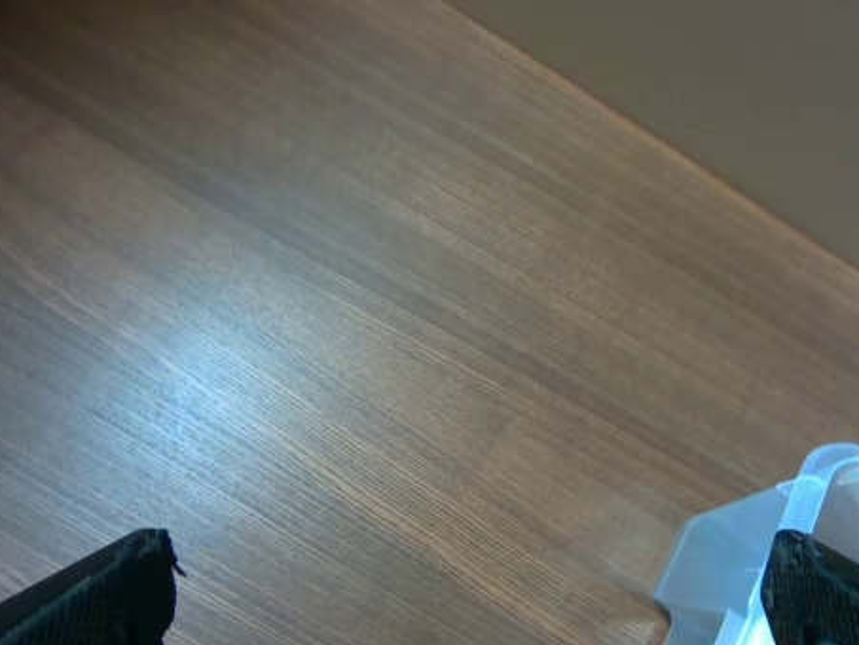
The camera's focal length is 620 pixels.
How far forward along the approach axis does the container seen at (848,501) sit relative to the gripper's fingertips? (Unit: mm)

171mm from the fingertips.

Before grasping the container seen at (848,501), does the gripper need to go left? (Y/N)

N

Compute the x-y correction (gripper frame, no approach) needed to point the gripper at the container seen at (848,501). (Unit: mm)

It's 188mm to the right and 135mm down in the gripper's frame.

